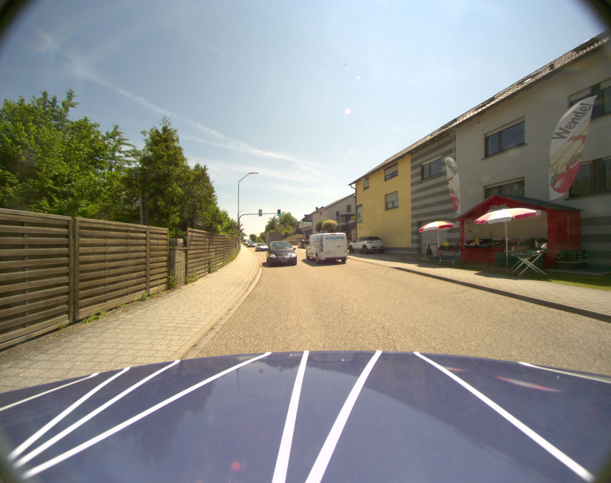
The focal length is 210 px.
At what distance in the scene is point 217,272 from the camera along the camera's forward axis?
10418mm

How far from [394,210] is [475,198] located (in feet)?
21.8

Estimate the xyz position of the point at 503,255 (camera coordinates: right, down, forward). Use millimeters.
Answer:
(8236, 470, 8983)

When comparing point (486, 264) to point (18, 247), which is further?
point (486, 264)

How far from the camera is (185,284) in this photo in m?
7.01

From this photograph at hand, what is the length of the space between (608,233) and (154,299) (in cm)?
1492

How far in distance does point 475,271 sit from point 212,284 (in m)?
10.4

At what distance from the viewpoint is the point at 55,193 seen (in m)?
8.72

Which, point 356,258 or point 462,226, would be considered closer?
point 462,226

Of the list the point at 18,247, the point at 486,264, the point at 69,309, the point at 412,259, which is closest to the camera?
the point at 18,247

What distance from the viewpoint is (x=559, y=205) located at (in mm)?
8686

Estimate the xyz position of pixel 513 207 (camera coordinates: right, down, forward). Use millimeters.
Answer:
(8305, -1461, 8634)

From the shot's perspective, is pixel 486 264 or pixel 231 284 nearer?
pixel 231 284

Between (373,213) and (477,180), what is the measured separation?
9.89m

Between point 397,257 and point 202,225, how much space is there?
1283 cm

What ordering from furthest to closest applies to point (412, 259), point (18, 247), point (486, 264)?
1. point (412, 259)
2. point (486, 264)
3. point (18, 247)

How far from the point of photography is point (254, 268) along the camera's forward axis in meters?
12.9

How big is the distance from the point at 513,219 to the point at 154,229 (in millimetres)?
11454

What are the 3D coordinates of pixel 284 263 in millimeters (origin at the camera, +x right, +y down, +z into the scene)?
(-1366, 1175, 12964)

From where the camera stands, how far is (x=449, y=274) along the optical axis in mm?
8595

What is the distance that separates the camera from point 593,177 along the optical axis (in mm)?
7933

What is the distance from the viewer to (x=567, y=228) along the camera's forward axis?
7.76 m

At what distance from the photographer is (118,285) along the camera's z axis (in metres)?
4.66
